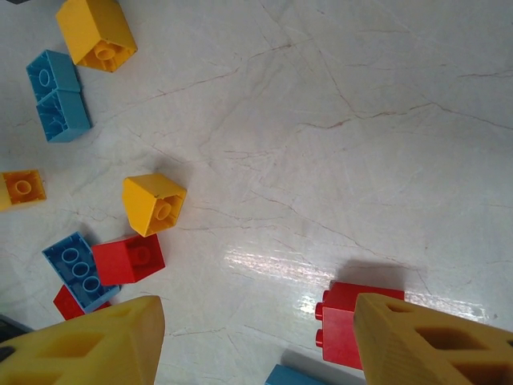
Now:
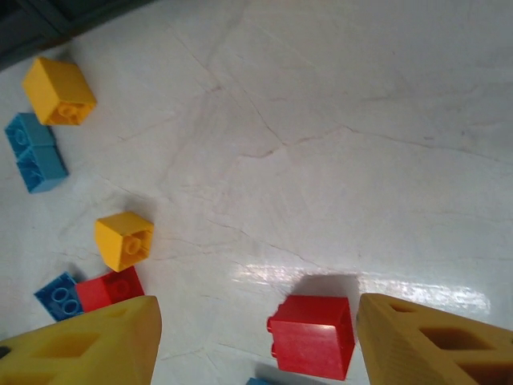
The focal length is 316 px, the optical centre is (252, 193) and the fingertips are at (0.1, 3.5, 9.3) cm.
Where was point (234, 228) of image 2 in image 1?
[282, 204]
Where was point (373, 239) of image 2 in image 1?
[445, 231]
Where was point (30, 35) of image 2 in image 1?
out of view
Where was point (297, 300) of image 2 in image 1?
[344, 288]
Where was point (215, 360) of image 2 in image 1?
[236, 342]
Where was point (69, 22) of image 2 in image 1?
out of view
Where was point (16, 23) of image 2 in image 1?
out of view
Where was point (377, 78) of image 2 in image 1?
[486, 51]
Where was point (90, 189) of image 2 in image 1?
[116, 145]
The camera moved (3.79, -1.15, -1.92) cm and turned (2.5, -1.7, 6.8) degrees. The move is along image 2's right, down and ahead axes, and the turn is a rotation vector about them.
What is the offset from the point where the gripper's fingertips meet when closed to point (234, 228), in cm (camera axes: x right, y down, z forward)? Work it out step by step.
In image 1: (282, 204)
Lens distortion: small
Without the rotation = (282, 204) rotated by (-2.5, 1.7, -6.8) degrees = (293, 214)
Parallax in x = 293 − 234 = 59 px
Pixels from centre = 293 − 252 = 41 px
Depth = (focal length × move right − pixels from centre × move ahead) / parallax = (316 × 3.79 − 41 × (-1.92)) / 59 = (1197.64 − (-78.72)) / 59 = 1276.36 / 59 = 21.6 cm
Right of the camera = (x − centre x) × depth / focal length = (234 − 252) × 21.6 / 316 = -1.2 cm
Down from the camera = (y − centre y) × depth / focal length = (228 − 193) × 21.6 / 316 = 2.4 cm
Offset = (right, down, depth) − fingertips = (-1.2, 2.4, 21.6) − (0.1, 3.5, 9.3) = (-1.3, -1.1, 12.3) cm
Would the fingertips close on that exact spot? no
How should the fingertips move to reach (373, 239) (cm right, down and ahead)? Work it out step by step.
In image 1: (445, 231)
Lens distortion: small
Without the rotation = (445, 231) rotated by (-2.5, 1.7, -6.8) degrees = (463, 222)
Parallax in x = 463 − 373 = 90 px
Pixels from centre = 463 − 252 = 211 px
Depth = (focal length × move right − pixels from centre × move ahead) / parallax = (316 × 3.79 − 211 × (-1.92)) / 90 = (1197.64 − (-405.12)) / 90 = 1602.76 / 90 = 17.8 cm
Right of the camera = (x − centre x) × depth / focal length = (373 − 252) × 17.8 / 316 = 6.8 cm
Down from the camera = (y − centre y) × depth / focal length = (239 − 193) × 17.8 / 316 = 2.6 cm
Offset = (right, down, depth) − fingertips = (6.8, 2.6, 17.8) − (0.1, 3.5, 9.3) = (6.7, -0.9, 8.5) cm
Would the fingertips close on that exact spot? no
